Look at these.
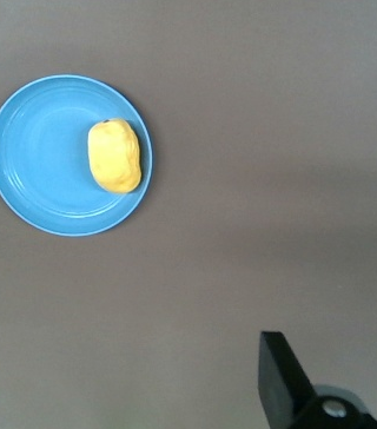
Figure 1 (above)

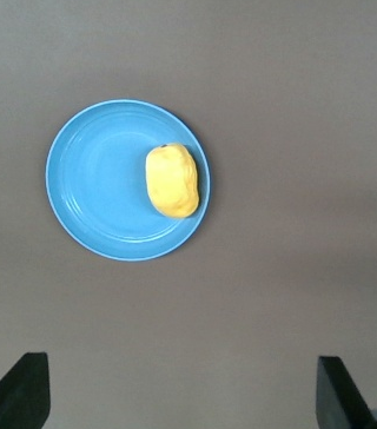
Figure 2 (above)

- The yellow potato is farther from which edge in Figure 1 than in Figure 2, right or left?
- Right
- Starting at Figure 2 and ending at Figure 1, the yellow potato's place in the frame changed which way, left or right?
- Left
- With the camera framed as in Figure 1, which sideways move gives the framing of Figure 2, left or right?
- Left
